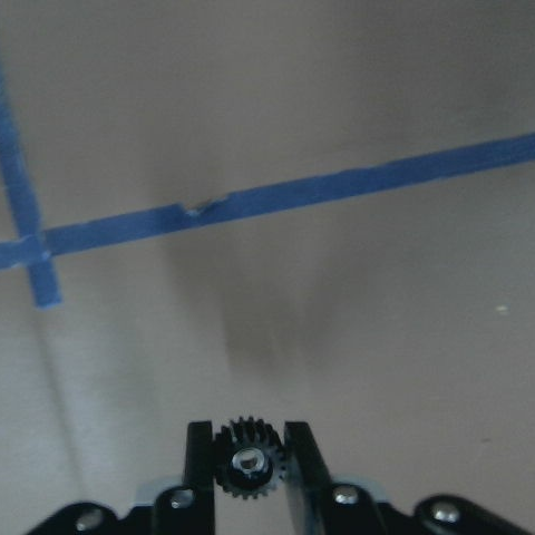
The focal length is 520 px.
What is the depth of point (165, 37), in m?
0.176
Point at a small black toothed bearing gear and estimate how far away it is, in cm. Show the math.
Location: (250, 457)
Edges: (249, 417), (251, 496)
Size in pixels = √((251 - 249)² + (496 - 417)²) = 79 px
Physical size ≈ 2.1 cm
Distance = focal length × physical size / size in pixels = 520 × 2.1 / 79 = 13.8 cm
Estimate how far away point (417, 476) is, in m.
0.205
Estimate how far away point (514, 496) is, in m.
0.209
